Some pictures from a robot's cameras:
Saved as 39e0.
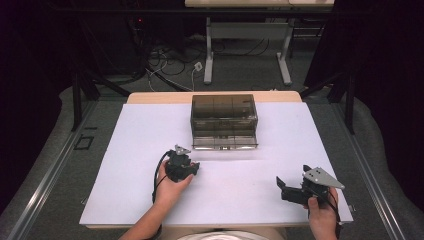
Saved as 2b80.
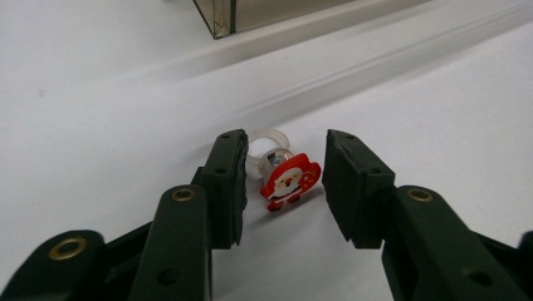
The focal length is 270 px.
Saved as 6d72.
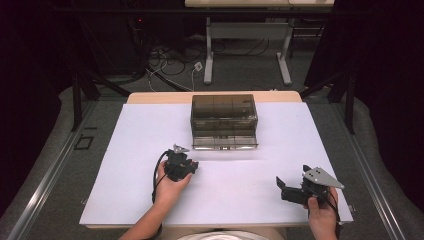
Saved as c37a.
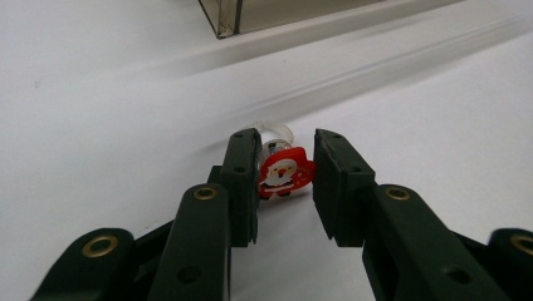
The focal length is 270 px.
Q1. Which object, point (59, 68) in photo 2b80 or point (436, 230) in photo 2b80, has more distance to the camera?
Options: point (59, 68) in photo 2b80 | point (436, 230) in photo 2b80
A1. point (59, 68) in photo 2b80

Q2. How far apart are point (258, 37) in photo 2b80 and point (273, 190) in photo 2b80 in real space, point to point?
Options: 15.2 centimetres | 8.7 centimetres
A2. 8.7 centimetres

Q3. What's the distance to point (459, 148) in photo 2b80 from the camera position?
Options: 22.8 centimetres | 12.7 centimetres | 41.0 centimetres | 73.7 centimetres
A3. 12.7 centimetres

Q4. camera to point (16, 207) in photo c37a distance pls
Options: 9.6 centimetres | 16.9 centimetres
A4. 9.6 centimetres

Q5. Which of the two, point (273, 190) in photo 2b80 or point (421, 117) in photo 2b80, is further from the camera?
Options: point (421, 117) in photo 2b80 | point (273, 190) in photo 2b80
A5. point (421, 117) in photo 2b80

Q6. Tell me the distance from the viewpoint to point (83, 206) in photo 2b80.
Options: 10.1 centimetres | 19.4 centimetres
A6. 10.1 centimetres

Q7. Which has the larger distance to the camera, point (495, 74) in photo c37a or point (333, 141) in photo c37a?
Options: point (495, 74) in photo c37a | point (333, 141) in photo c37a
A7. point (495, 74) in photo c37a

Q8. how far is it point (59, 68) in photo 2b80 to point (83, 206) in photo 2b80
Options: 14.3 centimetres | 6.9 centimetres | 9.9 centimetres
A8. 6.9 centimetres

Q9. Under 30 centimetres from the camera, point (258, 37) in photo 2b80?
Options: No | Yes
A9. Yes

